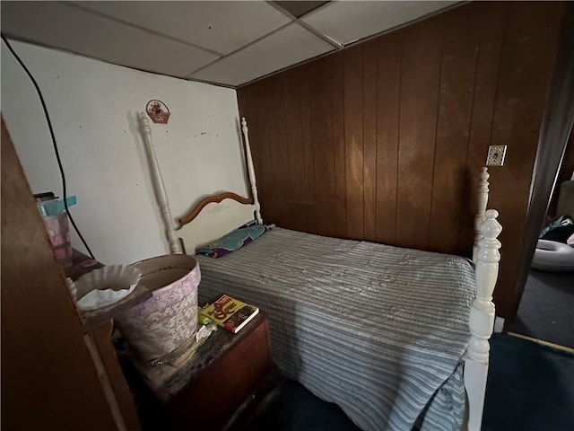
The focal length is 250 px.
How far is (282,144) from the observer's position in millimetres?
2303

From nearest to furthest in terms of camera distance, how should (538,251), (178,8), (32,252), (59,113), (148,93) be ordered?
(32,252) → (178,8) → (59,113) → (148,93) → (538,251)

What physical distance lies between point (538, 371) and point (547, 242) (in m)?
1.82

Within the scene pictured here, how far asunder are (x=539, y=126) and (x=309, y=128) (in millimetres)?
1436

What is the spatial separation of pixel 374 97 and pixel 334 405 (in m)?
1.96

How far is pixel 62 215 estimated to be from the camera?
73 centimetres

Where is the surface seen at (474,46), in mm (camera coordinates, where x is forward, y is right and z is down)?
(1421, 1083, -974)

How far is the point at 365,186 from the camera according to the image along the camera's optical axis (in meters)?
2.00

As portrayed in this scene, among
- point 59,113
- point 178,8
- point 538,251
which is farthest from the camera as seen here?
point 538,251

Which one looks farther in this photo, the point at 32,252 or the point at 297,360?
the point at 297,360

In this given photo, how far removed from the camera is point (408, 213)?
1871 millimetres

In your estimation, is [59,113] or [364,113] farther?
[364,113]

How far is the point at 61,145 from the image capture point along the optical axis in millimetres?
1392

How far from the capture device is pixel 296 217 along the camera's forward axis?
8.11 ft

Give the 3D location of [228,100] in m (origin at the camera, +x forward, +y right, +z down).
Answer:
(2.31, -0.55, -1.08)

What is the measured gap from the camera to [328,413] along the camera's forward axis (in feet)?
4.16

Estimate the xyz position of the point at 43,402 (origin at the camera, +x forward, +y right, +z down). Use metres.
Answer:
(0.41, -0.40, 0.31)

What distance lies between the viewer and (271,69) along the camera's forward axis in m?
2.03

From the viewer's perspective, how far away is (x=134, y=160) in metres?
1.70

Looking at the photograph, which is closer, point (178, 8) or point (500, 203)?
point (178, 8)

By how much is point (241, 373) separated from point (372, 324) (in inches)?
23.7

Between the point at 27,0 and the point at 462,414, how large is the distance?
2228 millimetres

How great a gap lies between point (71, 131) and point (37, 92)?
22 centimetres
